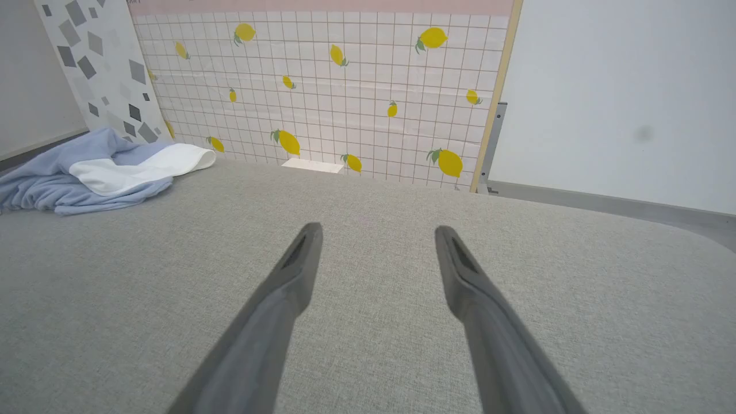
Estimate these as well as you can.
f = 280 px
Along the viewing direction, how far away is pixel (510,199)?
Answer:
Around 43.1 centimeters.
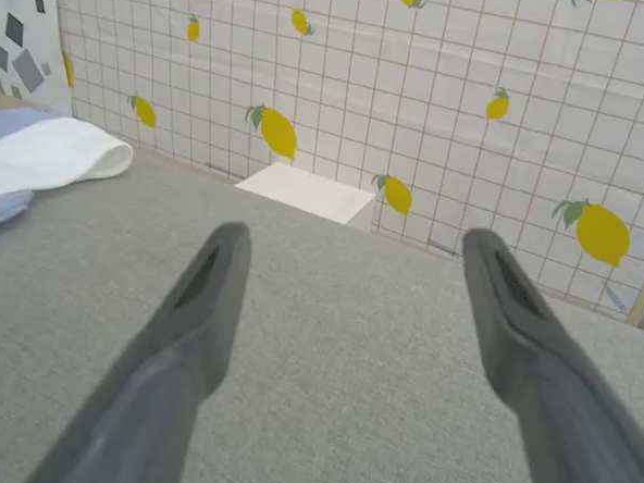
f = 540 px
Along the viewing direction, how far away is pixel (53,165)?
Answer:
Around 41.5 centimeters.
